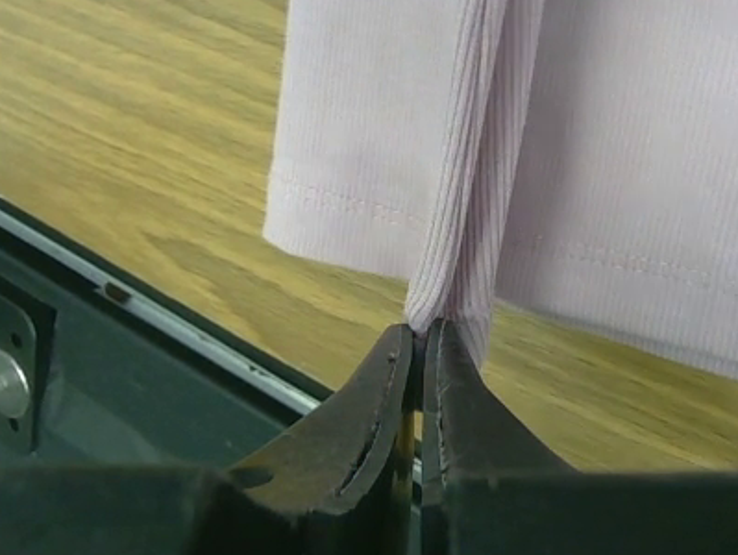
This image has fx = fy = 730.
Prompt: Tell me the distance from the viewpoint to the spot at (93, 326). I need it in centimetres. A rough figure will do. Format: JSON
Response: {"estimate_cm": 28}

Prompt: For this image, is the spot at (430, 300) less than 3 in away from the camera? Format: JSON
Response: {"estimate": false}

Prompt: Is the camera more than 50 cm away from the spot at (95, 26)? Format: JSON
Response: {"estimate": false}

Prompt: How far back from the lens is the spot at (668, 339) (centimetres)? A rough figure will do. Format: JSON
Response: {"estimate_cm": 15}

